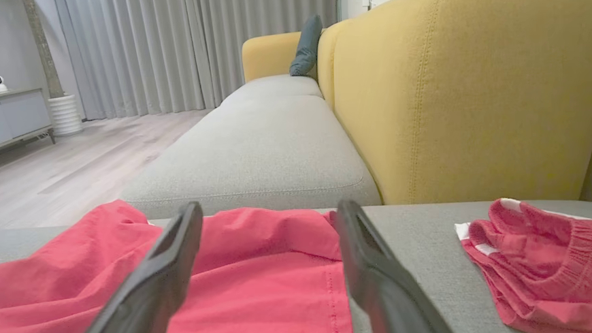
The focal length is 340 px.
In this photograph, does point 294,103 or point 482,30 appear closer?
point 482,30

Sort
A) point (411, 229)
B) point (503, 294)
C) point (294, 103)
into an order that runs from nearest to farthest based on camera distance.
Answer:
1. point (503, 294)
2. point (411, 229)
3. point (294, 103)

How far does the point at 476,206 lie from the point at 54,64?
12.662ft

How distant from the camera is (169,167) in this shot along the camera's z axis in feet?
2.471

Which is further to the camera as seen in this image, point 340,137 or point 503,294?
point 340,137

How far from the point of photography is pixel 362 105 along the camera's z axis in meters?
0.878

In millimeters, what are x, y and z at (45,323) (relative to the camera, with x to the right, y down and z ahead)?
(-200, 126, 241)

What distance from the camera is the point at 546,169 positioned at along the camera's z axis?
565mm

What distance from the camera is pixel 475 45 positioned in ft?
1.666

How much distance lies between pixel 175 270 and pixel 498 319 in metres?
0.275

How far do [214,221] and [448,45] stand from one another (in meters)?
0.424

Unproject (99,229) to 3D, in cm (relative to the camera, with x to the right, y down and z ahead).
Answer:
(-22.6, 7.2, 36.2)

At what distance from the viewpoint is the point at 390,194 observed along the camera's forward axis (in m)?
0.657

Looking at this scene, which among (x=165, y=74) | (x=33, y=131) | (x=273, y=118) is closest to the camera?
(x=273, y=118)

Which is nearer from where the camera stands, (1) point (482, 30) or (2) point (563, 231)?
(2) point (563, 231)

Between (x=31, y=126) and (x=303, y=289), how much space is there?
10.490ft

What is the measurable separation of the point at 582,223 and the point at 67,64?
4528 millimetres

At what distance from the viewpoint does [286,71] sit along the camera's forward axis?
2.777 m

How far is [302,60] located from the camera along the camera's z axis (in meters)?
2.396

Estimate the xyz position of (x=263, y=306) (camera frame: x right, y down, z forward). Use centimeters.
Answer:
(-2.7, 11.6, 27.0)

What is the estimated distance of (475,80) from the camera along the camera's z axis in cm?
52.1

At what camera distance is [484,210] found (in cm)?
45.6

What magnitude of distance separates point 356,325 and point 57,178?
7.299ft
